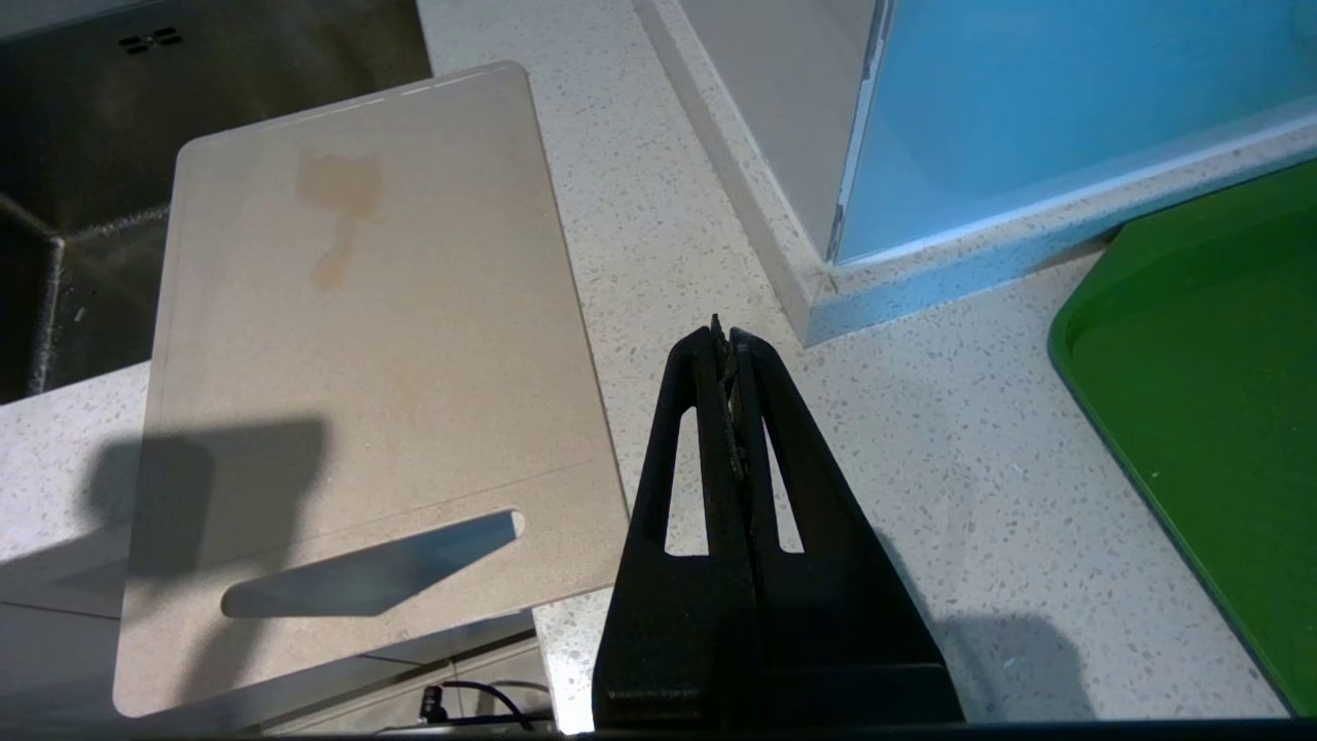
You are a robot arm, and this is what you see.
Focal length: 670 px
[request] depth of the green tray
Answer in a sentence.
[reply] The camera's distance to the green tray comes out to 13.0 inches.
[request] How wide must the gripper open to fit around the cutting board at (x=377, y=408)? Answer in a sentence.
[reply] The cutting board at (x=377, y=408) is approximately 10.1 inches in width.
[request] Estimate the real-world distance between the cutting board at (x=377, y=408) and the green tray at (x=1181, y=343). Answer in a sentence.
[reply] A string stretched from the cutting board at (x=377, y=408) to the green tray at (x=1181, y=343) would measure 16.7 inches.
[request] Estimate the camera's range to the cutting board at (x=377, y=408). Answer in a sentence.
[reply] The range from the camera to the cutting board at (x=377, y=408) is 14.4 inches.
